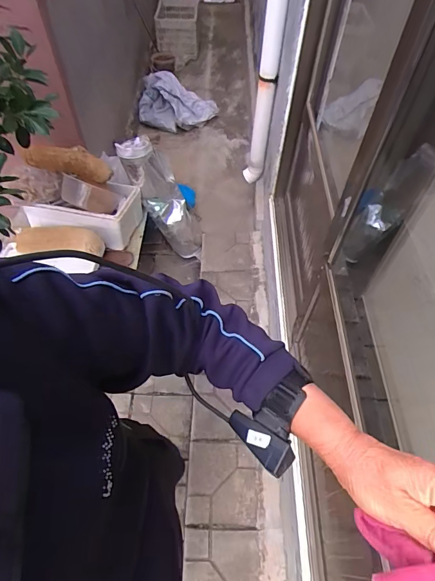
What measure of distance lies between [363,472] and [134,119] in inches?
104.58

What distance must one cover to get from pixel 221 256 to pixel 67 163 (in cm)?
77.2

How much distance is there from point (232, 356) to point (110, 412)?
5.56 inches

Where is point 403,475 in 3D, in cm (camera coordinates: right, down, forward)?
(14.7, 14.5, 29.5)

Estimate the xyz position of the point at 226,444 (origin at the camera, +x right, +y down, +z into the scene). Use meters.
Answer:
(0.031, 0.510, 1.241)

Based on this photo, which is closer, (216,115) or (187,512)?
(187,512)

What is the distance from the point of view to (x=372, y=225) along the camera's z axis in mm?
1694

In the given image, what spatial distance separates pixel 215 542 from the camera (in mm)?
1085

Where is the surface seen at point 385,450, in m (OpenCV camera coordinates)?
(0.143, 0.137, 0.319)

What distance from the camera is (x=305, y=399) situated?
1.159ft

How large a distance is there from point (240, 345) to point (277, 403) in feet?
0.213

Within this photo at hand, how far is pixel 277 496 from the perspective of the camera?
113.2 cm

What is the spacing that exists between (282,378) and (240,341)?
2.08 inches

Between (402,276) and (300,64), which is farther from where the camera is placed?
(402,276)

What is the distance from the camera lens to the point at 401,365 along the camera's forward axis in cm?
163.1

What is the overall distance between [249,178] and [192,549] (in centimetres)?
162.5

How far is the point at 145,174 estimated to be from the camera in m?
1.534

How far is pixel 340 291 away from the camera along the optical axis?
1604 mm

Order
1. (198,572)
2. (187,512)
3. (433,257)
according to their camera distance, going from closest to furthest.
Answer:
(198,572) < (187,512) < (433,257)

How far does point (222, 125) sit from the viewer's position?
2.620m

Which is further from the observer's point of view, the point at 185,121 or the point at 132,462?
the point at 185,121

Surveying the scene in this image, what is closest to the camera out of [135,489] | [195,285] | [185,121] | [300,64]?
[135,489]

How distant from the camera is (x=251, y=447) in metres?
0.366
